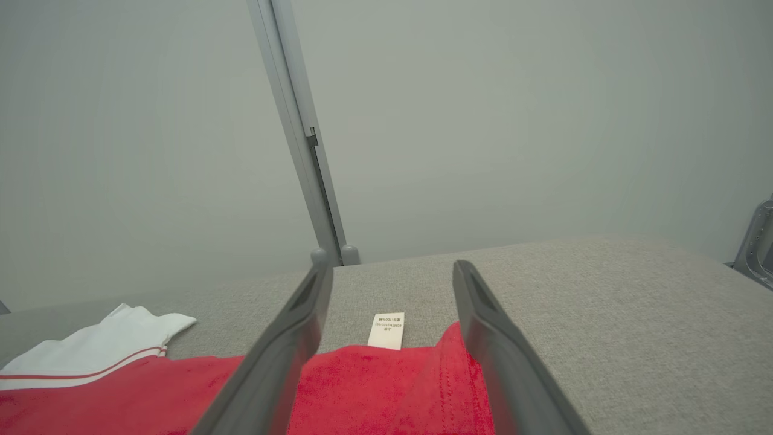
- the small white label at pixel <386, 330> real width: 2.5 centimetres
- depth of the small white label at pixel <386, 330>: 23.1 centimetres
